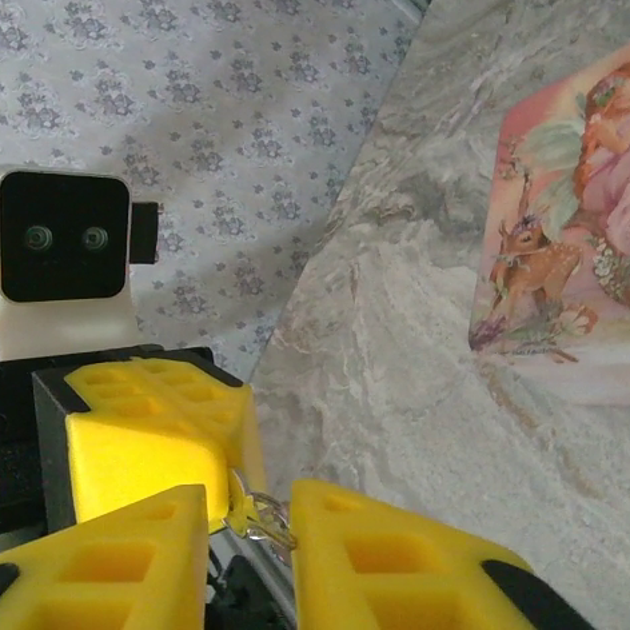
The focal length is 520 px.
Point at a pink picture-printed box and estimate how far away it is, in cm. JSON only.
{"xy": [571, 288], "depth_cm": 24.8}
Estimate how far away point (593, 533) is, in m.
0.27
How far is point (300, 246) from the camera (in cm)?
73.7
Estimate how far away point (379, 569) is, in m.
0.07
